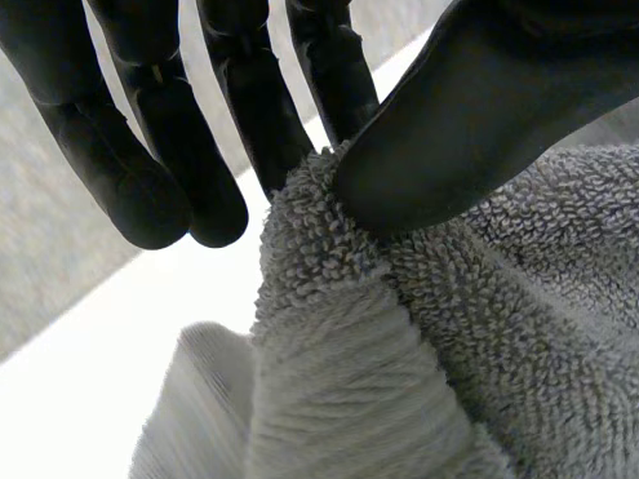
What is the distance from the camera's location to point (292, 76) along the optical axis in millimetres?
789

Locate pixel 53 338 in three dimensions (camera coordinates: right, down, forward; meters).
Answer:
(-0.308, 0.115, 0.568)

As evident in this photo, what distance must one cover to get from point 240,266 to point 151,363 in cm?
12.9

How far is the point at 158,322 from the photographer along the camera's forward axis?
487 millimetres

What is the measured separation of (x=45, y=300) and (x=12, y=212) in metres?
0.113

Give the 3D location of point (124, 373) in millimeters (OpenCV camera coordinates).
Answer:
(-173, 119, 438)

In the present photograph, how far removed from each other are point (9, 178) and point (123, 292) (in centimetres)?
18.7

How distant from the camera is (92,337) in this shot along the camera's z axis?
52.4 centimetres

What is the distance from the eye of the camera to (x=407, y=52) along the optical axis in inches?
35.30

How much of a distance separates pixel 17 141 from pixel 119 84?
0.141 metres

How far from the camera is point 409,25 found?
921 millimetres

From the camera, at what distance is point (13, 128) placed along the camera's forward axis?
571 mm

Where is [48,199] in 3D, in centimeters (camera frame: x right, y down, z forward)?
(-32.9, -4.9, 60.0)

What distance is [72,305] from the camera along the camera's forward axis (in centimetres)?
62.4

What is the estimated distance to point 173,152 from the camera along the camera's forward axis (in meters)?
0.143

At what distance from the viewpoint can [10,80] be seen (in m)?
0.565

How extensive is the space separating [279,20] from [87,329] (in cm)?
51.9

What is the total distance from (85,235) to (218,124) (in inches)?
9.42
